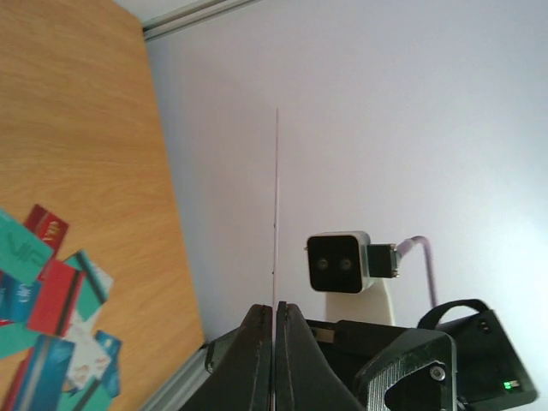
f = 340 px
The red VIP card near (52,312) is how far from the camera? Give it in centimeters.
40.8 centimeters or so.
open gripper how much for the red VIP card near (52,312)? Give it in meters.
Something like 0.047 meters.
